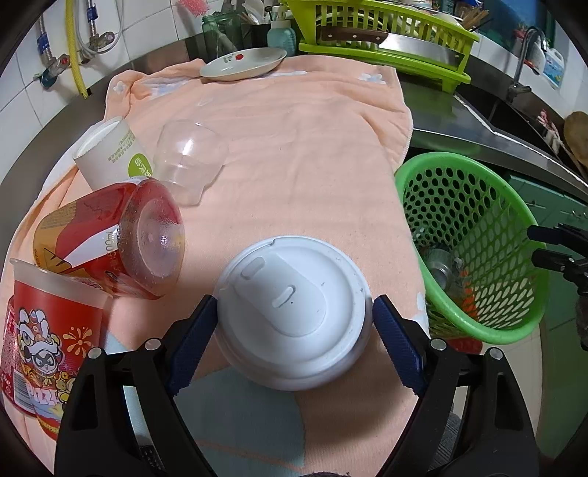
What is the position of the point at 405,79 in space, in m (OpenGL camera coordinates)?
(0.244, 0.353, -0.370)

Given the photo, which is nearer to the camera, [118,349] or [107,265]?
[107,265]

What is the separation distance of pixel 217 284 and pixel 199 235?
49 mm

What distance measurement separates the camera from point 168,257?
0.417ft

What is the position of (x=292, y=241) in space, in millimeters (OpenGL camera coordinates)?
(-2, -2, -130)

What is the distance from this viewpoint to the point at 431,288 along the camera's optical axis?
0.529ft

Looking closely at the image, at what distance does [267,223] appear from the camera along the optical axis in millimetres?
158

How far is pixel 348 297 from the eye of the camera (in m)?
0.11

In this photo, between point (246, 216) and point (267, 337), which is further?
point (246, 216)

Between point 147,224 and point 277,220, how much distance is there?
87 millimetres

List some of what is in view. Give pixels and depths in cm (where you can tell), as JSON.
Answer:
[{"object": "clear plastic cup", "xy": [190, 158]}, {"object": "red printed cup", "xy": [47, 322]}, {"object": "red clear cup", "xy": [110, 235]}, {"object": "cleaver", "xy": [404, 44]}, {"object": "paper cup", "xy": [110, 154], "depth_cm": 11.2}, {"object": "plate", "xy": [244, 64], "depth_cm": 38.0}]

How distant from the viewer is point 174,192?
15.9 centimetres

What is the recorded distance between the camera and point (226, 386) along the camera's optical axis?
0.10m

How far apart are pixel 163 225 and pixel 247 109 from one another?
208mm

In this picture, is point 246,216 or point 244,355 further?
point 246,216

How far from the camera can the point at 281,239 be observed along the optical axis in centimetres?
13.2

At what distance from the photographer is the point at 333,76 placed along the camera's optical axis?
29.7cm

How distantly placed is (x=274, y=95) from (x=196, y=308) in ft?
0.96
